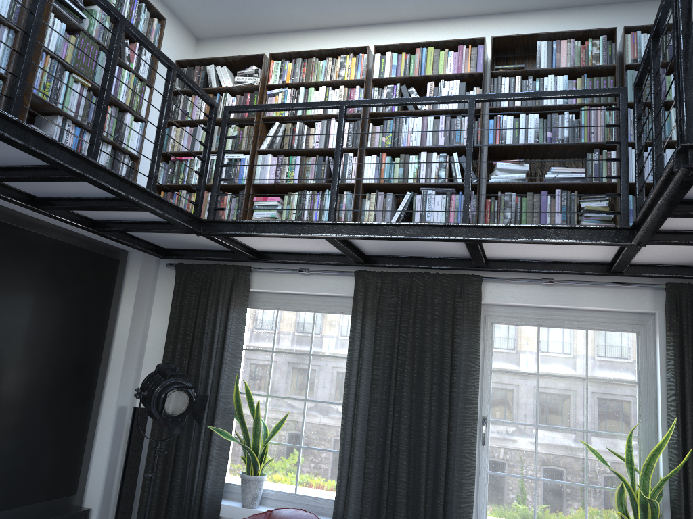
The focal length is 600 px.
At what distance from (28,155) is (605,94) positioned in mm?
3127

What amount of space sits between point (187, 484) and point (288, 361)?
3.77 feet

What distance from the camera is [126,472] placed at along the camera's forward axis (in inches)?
175

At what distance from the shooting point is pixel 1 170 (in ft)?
10.5

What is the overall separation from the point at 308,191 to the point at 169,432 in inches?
84.2

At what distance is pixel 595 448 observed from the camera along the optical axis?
397 centimetres

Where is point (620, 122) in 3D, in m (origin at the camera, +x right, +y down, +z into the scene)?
(1.55, -0.64, 3.38)

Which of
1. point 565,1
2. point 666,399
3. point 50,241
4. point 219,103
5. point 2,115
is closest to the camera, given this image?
point 2,115

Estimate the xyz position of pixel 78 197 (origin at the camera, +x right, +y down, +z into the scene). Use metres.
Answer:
(-1.63, -0.23, 3.65)

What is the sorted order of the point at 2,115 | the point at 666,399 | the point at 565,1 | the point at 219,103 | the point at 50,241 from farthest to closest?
the point at 219,103 → the point at 565,1 → the point at 50,241 → the point at 666,399 → the point at 2,115

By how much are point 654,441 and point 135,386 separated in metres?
3.81

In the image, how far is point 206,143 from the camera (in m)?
4.07

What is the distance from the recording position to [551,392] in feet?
13.5

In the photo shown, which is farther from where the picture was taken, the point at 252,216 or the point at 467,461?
the point at 252,216

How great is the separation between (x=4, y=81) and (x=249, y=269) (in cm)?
216

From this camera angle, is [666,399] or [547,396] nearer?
[666,399]

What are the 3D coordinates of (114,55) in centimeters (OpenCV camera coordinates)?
(-121, -94, 313)

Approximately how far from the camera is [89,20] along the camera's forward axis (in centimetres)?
389

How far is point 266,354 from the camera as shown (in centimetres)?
479

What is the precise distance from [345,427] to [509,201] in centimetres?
196

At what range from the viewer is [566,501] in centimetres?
394

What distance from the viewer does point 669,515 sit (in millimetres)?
3637

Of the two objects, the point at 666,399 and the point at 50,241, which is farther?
the point at 50,241
